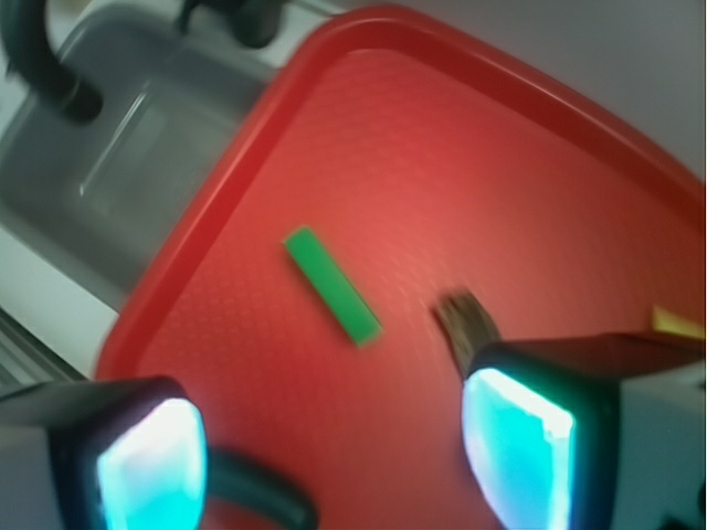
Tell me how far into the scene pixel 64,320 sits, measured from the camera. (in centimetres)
About 22.6 centimetres

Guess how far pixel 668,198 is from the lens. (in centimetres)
About 19.8 centimetres

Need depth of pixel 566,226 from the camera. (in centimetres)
About 20.3 centimetres

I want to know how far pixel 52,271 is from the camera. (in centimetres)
About 23.3 centimetres

